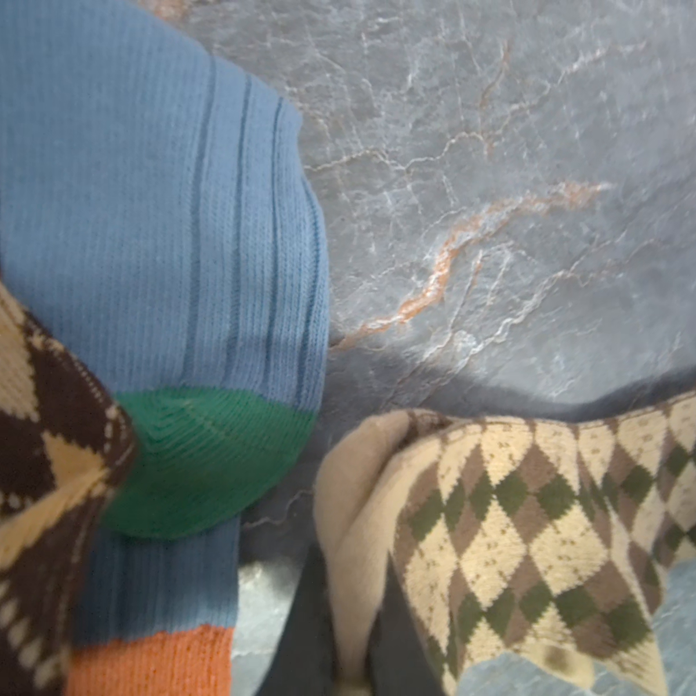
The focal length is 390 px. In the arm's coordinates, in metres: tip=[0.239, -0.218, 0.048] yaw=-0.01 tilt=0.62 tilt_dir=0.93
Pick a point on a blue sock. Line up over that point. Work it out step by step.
Blue sock: pixel (149, 241)
Going straight down, the gripper lands at: (298, 512)
Gap right in the image: about -0.042 m
Gap up in the image: about 0.074 m
Image right, in the arm's axes = (cos(yaw), sin(yaw)) = (cos(-0.01), sin(-0.01)) = (1.000, -0.010)
Image up, in the arm's axes = (-sin(yaw), cos(yaw)) = (0.010, 1.000)
Move = gap right * image right + gap up * image up = -0.042 * (1.000, -0.010) + 0.074 * (0.010, 1.000) = (-0.041, 0.074) m
Target = tip + move = (0.239, -0.218) + (-0.041, 0.074) = (0.198, -0.144) m
Length of the move = sqrt((-0.041)^2 + 0.074^2) = 0.085 m
Lined up before the move (within 0.02 m)? 0.085 >= 0.02, so no
